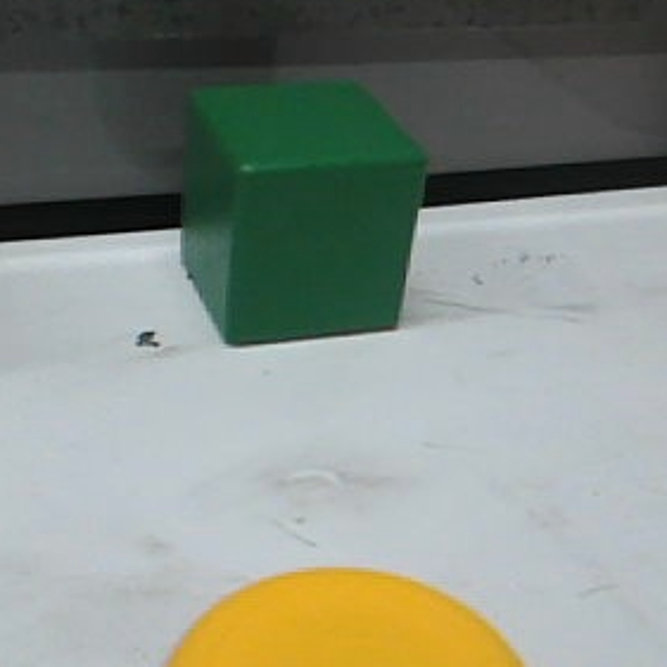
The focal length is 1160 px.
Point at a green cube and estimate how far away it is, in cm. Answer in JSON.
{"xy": [305, 179], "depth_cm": 27.4}
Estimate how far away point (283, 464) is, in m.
0.262
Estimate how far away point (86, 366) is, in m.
0.285
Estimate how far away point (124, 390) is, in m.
0.279
